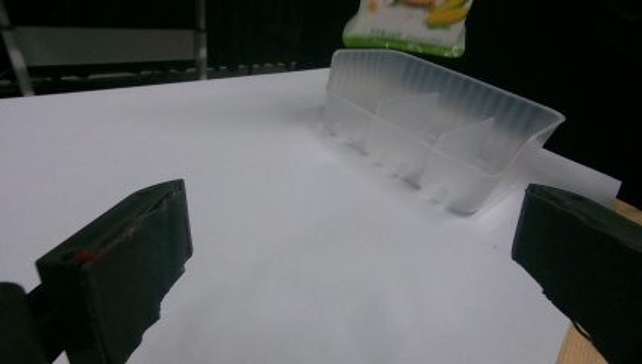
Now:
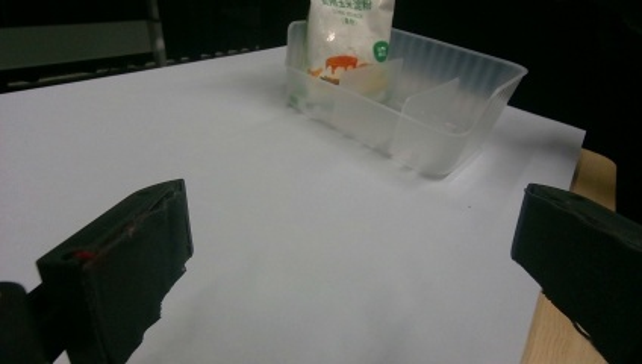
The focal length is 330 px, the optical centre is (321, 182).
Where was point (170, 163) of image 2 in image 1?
[209, 172]
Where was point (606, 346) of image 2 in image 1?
on the gripper
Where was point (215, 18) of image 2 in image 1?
[257, 33]
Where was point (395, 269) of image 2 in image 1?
[417, 302]
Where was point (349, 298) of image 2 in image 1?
[369, 325]
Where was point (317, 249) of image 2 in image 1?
[342, 272]
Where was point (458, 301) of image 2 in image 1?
[477, 342]
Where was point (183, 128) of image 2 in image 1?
[224, 139]
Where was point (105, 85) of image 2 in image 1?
[155, 92]
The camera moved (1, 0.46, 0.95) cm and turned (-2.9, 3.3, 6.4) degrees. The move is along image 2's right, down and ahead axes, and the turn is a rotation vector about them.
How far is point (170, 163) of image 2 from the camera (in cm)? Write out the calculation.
In image 1: (209, 172)
Lens distortion: small
Corrected for the turn = (209, 172) rotated by (2.9, -3.3, -6.4) degrees = (186, 169)
Parallax in x = 186 − 170 = 16 px
Pixels from centre = 186 − 321 = -135 px
Depth = (focal length × move right − pixels from centre × move ahead) ÷ parallax = (330 × 1 − (-135) × 0.95) ÷ 16 = (330 − (-128.25)) ÷ 16 = 458.25 ÷ 16 = 28.6 cm
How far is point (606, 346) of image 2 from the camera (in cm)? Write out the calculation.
In image 1: it moves with the camera, so can't triangulate
Estimated depth ≈ 6.2 cm
